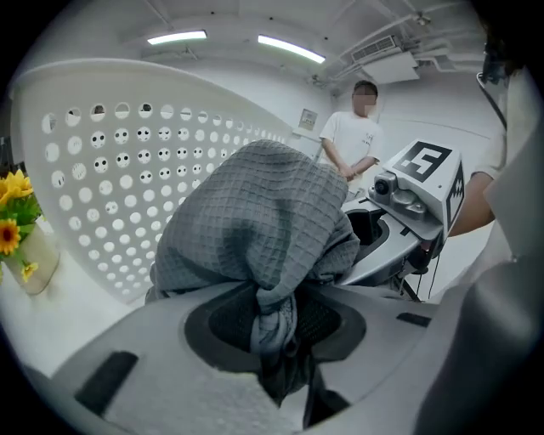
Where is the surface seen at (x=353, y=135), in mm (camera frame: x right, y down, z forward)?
(626, -624, 791)

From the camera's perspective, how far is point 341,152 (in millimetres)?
867

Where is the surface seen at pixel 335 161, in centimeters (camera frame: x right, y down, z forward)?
(48.7, -42.6, 87.9)

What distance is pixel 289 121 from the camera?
10.862 feet

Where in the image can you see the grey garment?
(273, 314)

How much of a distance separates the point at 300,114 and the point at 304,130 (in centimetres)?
51.6

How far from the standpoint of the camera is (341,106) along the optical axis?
279.1 centimetres

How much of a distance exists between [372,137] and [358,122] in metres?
0.159

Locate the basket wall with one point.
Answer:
[111, 169]

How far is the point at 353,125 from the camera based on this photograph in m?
0.772

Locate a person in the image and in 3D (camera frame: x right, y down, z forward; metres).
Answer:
(352, 140), at (0.618, -0.583, 0.804)

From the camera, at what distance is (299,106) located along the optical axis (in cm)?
307.5

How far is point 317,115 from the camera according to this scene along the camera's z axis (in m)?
3.281

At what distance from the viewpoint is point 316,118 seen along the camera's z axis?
10.911ft

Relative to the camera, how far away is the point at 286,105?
3031mm
